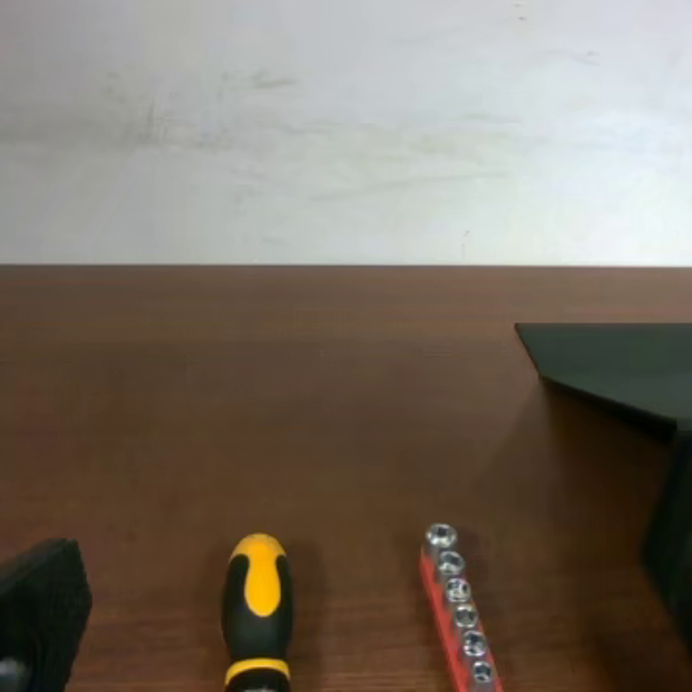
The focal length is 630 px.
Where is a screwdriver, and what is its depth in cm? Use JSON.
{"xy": [258, 604], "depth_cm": 25.0}
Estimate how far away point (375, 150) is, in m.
0.567
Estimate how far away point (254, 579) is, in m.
0.259
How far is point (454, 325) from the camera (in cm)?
52.3
